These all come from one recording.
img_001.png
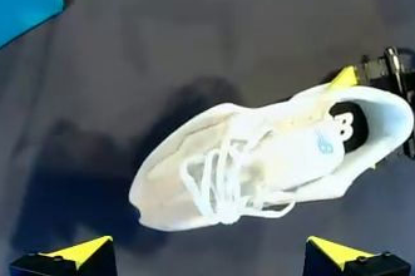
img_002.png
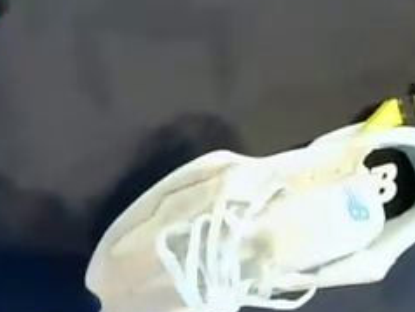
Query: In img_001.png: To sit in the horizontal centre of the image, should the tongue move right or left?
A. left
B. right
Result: A.
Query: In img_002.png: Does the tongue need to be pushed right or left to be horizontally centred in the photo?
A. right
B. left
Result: B.
